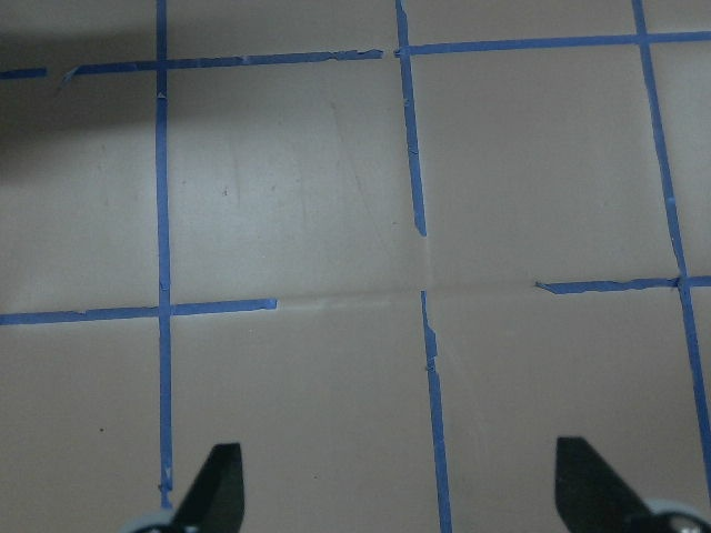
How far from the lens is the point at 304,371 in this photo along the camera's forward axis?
46.0 centimetres

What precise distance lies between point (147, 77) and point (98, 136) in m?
0.074

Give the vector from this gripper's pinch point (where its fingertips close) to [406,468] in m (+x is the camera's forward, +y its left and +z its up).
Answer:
(0.289, -0.028, -0.119)

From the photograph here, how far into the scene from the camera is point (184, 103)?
0.497 m

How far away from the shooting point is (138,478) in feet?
1.460

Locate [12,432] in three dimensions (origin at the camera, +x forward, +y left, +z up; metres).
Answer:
(0.449, 0.308, -0.149)

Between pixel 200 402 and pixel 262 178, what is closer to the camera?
pixel 200 402

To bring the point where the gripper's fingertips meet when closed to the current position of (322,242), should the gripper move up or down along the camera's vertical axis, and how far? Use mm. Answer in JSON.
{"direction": "up", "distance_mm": 79}

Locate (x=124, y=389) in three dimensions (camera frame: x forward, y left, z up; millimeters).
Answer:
(456, 211, -112)

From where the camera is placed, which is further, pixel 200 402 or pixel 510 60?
pixel 510 60

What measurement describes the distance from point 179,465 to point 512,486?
291 mm

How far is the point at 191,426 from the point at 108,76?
0.345 metres

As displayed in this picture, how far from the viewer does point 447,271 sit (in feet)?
1.556

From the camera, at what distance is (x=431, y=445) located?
17.77 inches

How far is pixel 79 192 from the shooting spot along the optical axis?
1.583ft

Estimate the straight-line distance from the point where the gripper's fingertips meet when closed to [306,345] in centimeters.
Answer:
31.0

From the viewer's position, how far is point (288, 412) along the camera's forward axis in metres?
0.454

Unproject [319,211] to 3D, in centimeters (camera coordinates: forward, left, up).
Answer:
(48.2, 4.0, 4.9)

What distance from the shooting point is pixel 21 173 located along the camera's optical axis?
1.591 ft

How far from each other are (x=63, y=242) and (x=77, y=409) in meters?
0.152

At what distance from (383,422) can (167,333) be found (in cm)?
21.0

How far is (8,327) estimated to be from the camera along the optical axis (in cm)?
46.3

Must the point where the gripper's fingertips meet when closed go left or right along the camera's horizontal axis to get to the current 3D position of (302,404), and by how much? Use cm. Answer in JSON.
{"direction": "left", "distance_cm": 6.3}

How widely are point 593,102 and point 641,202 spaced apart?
108mm
